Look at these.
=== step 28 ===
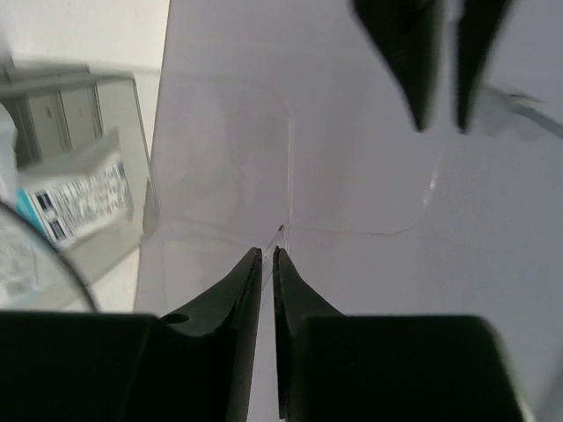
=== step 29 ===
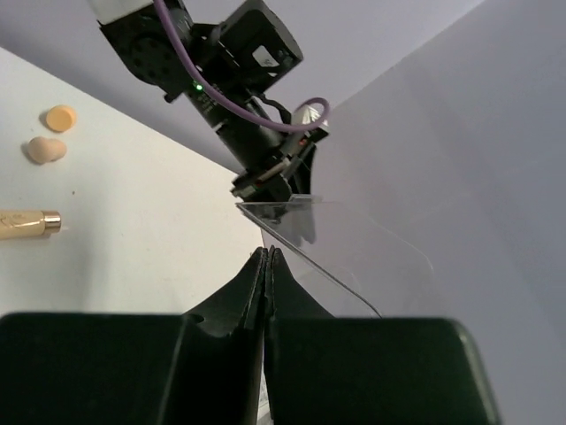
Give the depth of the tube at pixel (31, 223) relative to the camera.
It's roughly 461 mm from the lens.
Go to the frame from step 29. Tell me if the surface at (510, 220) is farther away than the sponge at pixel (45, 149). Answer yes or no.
Yes.
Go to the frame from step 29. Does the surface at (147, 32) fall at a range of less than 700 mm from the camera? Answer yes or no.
Yes.
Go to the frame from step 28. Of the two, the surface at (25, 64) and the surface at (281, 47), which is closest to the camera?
The surface at (25, 64) is nearer.
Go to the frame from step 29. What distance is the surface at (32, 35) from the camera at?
The surface at (32, 35) sits about 621 mm away.
